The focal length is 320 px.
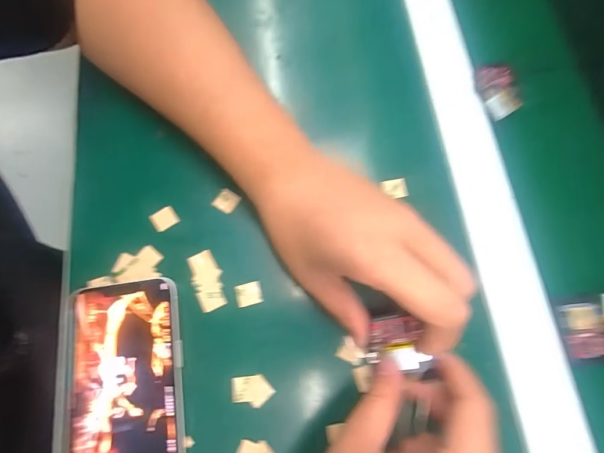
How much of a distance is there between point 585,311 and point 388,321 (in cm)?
14.9

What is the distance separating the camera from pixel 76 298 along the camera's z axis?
0.22m

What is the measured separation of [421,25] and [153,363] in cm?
121.6

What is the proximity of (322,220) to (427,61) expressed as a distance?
1.16 meters

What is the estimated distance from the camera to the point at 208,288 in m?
0.23

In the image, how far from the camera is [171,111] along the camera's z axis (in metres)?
0.23

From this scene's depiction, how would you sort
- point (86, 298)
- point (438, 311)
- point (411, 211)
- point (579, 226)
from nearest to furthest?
point (438, 311) → point (411, 211) → point (86, 298) → point (579, 226)

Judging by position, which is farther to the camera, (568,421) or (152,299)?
(568,421)

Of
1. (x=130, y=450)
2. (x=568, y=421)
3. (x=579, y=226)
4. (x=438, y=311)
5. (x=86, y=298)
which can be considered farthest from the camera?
(x=579, y=226)

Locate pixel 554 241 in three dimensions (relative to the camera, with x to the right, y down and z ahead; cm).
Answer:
(52.3, 3.1, 67.1)

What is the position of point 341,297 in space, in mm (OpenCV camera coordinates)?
(24, 42, 195)

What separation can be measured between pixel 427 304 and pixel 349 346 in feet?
0.29

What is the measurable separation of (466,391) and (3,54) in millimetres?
359

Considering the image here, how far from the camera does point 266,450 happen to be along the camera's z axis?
8.07 inches

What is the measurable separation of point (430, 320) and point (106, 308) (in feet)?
0.67

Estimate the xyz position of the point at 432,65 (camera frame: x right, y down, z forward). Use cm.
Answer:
(44.0, -53.9, 108.5)

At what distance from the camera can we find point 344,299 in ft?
0.64

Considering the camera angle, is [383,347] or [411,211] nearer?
[411,211]

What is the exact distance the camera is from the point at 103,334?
0.704 ft

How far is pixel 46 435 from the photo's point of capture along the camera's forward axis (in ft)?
0.77

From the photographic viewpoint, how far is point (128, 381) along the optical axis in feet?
0.68

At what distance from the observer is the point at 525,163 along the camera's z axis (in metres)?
0.68

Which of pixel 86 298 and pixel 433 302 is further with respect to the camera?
pixel 86 298
